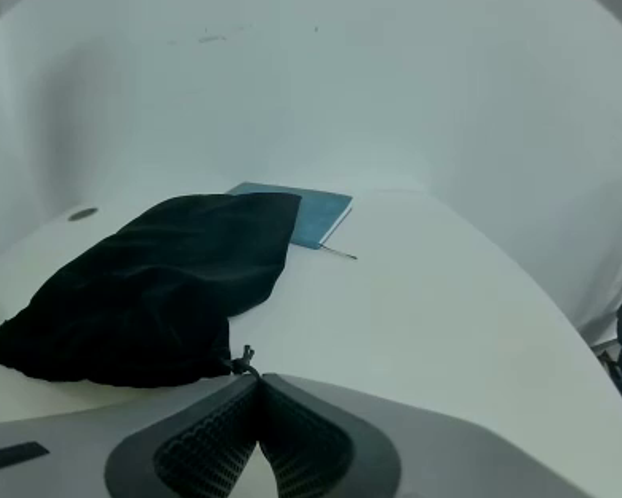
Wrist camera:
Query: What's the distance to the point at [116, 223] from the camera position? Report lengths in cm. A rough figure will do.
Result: 29
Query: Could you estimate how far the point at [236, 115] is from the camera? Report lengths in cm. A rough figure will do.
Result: 37
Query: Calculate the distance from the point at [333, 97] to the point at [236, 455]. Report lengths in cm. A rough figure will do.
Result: 44
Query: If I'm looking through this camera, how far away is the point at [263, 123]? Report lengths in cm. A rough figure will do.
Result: 38
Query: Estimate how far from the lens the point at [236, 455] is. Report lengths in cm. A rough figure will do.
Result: 8
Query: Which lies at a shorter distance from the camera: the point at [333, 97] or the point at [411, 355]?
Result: point at [411, 355]
